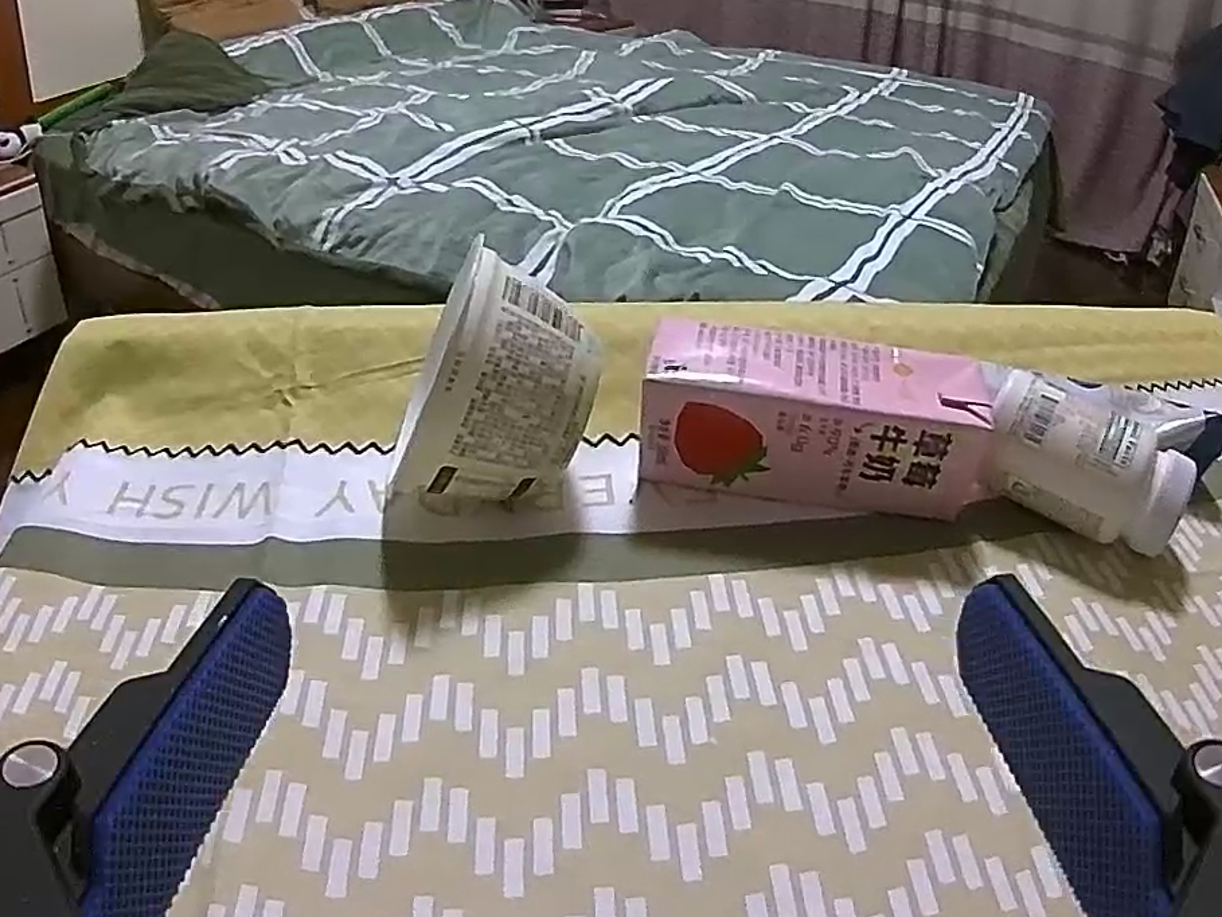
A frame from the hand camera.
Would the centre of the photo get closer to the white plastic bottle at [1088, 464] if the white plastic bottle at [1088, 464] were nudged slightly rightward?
No
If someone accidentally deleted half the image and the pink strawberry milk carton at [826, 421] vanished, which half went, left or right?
Right
